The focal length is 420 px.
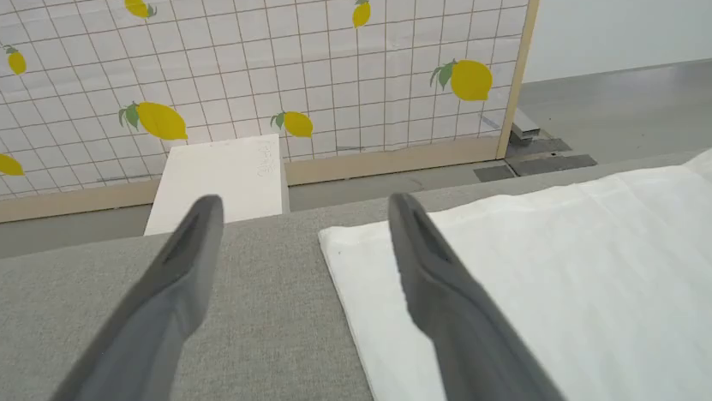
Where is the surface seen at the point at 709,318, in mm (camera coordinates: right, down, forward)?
(192, 64, 259)

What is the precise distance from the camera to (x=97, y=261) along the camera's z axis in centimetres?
30.1

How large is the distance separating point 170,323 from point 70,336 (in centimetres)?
23.6

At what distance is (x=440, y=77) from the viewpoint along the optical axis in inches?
30.69

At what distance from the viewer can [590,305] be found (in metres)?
0.27

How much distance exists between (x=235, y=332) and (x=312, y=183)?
651 mm

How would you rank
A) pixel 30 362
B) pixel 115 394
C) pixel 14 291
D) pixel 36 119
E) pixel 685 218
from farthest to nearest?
pixel 36 119 > pixel 685 218 > pixel 14 291 > pixel 30 362 > pixel 115 394

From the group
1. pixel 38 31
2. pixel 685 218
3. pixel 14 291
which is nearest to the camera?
pixel 14 291

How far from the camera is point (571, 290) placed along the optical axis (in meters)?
0.27

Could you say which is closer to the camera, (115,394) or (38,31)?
(115,394)

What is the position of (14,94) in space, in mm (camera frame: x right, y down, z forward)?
(-588, -182, 639)

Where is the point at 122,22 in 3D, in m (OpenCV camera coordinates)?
(-0.363, -0.280, 0.605)

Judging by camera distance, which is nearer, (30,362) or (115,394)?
(115,394)

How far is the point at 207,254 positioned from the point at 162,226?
1.912 feet

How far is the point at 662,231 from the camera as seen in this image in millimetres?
309

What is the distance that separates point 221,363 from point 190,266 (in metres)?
0.17

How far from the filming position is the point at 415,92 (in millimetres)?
790

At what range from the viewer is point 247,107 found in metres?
0.74

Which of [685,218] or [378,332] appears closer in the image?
[378,332]

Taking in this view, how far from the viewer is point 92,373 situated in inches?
2.42

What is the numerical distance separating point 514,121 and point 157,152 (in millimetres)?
717

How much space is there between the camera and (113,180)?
2.600 ft

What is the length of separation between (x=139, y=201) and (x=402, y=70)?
0.59 metres
